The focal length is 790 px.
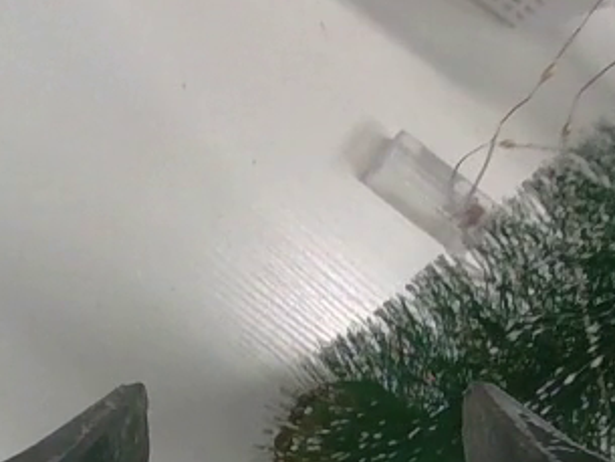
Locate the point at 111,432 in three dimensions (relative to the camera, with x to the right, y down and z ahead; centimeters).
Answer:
(-3.0, 3.1, 12.0)

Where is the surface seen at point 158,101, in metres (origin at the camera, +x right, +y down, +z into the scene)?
(-0.083, -0.071, 0.447)

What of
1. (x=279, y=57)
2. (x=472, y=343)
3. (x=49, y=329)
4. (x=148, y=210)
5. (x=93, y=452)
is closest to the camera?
(x=93, y=452)

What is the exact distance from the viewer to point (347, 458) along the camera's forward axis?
10.77 inches

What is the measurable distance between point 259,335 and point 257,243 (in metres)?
0.05

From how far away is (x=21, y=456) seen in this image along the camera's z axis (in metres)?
0.10

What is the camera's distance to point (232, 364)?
0.42m

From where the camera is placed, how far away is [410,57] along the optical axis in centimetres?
50.6

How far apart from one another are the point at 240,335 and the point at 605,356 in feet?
0.88

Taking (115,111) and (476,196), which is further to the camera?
(476,196)

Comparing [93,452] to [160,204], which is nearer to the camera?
[93,452]

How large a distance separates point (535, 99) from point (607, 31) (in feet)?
0.29

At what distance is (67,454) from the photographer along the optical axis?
10.3cm

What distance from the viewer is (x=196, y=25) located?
18.39 inches

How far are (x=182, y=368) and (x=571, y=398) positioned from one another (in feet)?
0.85

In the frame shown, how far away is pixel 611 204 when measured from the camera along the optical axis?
0.589 ft

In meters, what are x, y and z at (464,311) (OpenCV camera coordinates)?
(0.044, 0.023, 0.220)

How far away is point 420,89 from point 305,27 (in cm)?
8.1

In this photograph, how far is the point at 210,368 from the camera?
0.41 m

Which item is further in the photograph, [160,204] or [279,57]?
[279,57]

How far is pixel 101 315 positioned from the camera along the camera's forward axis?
40.4cm

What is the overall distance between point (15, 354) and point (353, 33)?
0.901 feet

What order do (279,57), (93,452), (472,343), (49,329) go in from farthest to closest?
1. (279,57)
2. (49,329)
3. (472,343)
4. (93,452)
